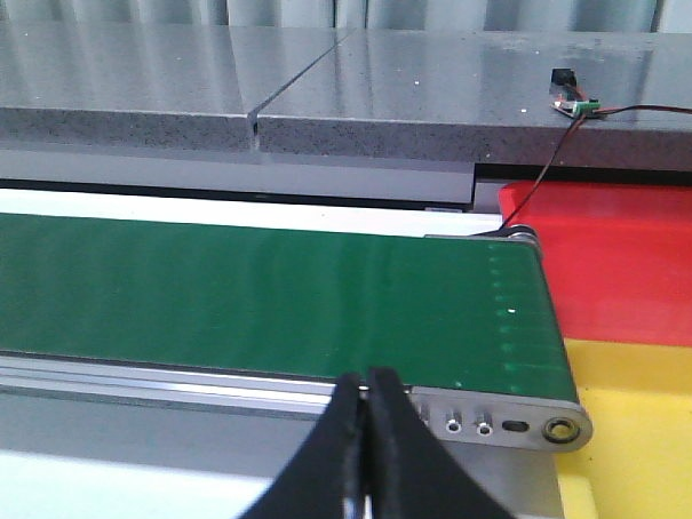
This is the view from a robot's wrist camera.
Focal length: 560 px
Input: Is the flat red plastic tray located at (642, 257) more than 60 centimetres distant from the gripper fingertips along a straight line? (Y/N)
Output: N.
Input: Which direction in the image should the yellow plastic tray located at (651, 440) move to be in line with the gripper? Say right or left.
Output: Left.
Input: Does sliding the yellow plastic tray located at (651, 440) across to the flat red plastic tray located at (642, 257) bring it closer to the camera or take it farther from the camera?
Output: Farther.
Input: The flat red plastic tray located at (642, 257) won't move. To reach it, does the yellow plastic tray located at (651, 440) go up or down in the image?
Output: Up.
